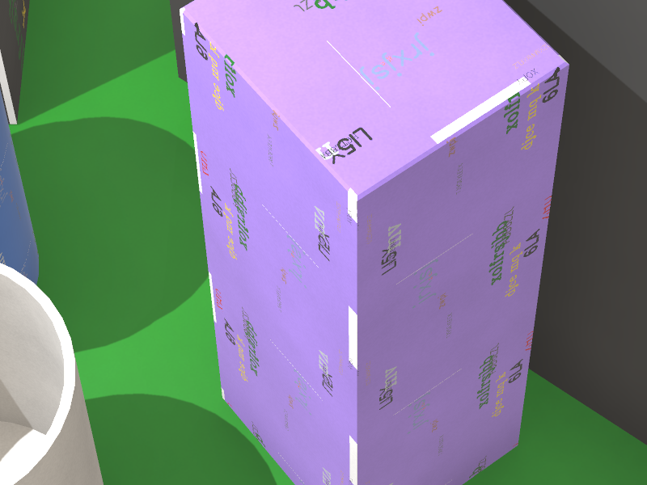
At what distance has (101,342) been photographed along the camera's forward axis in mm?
728

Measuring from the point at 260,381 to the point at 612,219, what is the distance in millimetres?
121

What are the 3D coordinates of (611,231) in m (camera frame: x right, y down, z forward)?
(0.082, -0.003, 0.626)

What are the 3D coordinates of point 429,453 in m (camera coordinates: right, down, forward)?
(0.032, 0.063, 0.659)

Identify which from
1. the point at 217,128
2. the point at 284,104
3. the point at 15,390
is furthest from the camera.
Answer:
the point at 15,390

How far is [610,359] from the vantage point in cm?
68.0

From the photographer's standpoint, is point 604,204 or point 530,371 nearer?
point 604,204

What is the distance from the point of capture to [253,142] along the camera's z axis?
55.1 centimetres

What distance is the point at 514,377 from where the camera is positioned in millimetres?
660

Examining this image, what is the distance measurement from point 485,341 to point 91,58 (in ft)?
0.76

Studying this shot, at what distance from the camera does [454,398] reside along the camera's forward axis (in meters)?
0.64

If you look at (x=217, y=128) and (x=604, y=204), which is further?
(x=604, y=204)

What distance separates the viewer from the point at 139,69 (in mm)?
788

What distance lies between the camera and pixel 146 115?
30.59 inches

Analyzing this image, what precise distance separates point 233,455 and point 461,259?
16.0 cm

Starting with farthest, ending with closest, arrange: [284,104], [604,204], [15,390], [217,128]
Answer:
[15,390] → [604,204] → [217,128] → [284,104]

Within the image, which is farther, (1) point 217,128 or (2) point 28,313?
(2) point 28,313

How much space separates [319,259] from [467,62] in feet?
0.21

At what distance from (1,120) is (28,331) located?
6.5cm

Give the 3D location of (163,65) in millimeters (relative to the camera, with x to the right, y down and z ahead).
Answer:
(-57, -64, 789)

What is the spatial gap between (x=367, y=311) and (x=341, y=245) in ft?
0.09

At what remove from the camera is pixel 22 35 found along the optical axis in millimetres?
787

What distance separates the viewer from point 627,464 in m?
0.70
